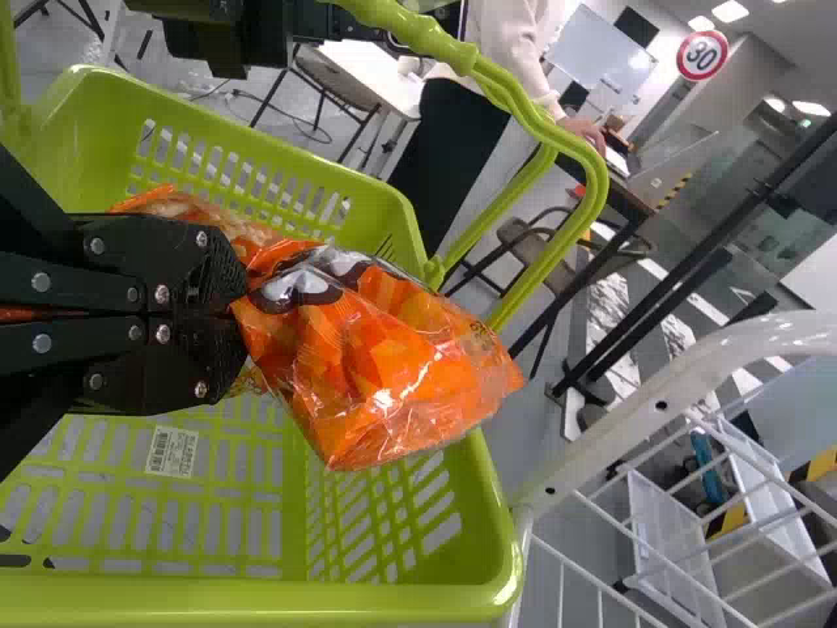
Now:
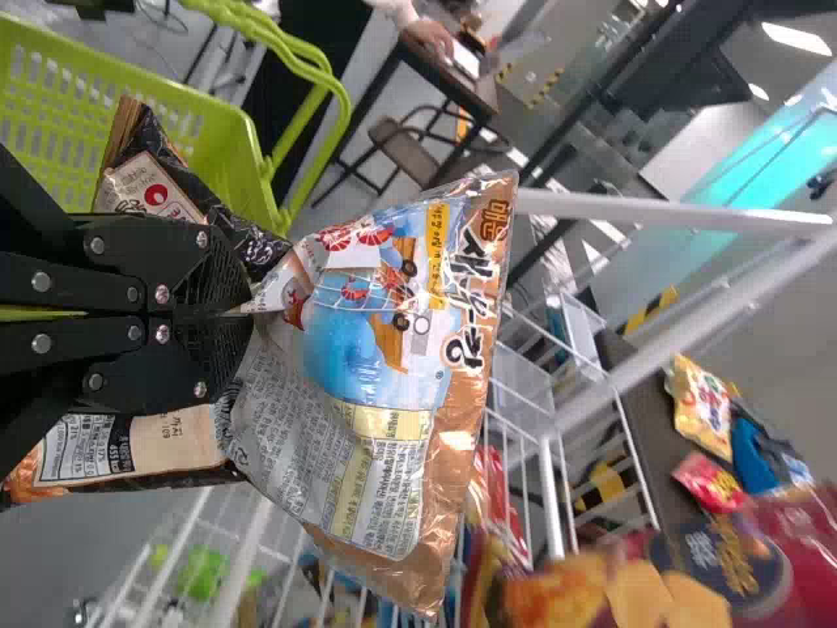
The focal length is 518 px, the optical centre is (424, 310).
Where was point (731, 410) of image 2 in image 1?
out of view
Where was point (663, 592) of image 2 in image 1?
out of view
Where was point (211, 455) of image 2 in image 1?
out of view
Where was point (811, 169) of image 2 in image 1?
out of view
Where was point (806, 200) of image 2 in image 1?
out of view
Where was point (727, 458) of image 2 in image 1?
out of view
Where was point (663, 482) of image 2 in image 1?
out of view
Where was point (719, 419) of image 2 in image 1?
out of view
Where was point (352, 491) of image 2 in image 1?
out of view
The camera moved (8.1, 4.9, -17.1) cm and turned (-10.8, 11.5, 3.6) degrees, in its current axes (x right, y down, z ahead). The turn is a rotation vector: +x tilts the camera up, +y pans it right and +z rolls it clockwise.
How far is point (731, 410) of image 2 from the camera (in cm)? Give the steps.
Same point in image 1: out of view, so can't triangulate
Depth ≈ 138.7 cm
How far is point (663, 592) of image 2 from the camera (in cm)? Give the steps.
Same point in image 1: out of view, so can't triangulate
Depth ≈ 27.5 cm
